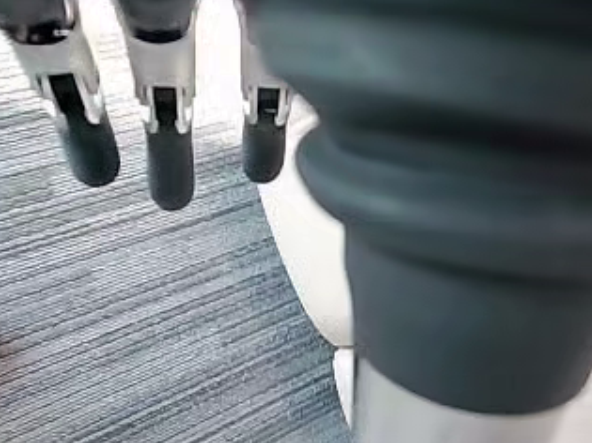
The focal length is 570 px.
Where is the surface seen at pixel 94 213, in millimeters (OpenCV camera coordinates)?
(-219, -9, 611)

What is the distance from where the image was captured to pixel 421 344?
0.061m

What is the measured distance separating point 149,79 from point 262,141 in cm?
4.0

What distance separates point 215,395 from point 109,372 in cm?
11.9

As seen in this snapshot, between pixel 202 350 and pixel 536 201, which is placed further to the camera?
pixel 202 350

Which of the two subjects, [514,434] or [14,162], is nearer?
[514,434]

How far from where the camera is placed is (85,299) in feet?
1.932

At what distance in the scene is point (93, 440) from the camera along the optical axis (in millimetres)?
551

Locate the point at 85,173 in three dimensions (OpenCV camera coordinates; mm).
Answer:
(-62, -14, 166)

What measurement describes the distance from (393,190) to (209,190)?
0.625m

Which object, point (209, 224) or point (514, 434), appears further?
point (209, 224)

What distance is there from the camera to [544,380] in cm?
6.2

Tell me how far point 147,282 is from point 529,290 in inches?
23.49

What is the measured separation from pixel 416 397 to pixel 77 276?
581mm

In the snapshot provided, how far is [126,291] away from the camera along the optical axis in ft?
1.993

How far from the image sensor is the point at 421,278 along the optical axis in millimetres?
59

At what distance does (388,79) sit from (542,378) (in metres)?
0.036

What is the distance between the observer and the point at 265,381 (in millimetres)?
643

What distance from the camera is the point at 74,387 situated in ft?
1.831

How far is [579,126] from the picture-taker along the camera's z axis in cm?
5.1

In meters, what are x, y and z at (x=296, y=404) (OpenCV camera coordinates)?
(0.000, 0.217, 0.649)
